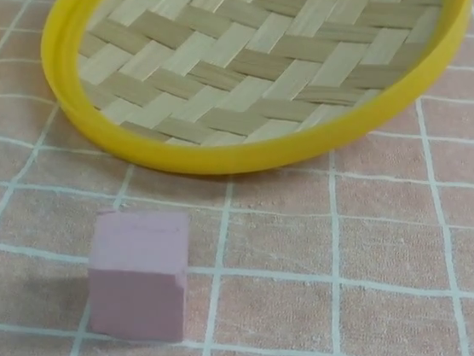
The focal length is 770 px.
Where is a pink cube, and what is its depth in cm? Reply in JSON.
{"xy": [139, 241], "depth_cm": 27.4}
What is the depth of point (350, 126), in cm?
34.4
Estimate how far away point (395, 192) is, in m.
0.359
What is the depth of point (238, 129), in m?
0.367
